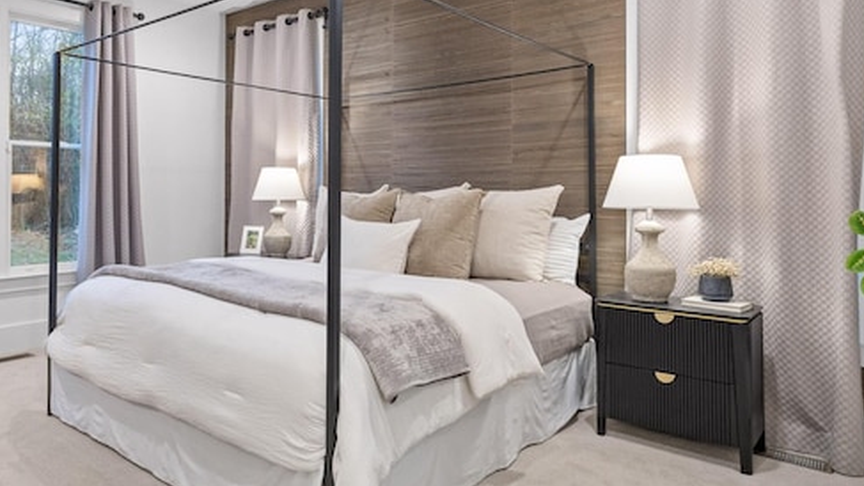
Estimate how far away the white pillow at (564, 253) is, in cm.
327.5
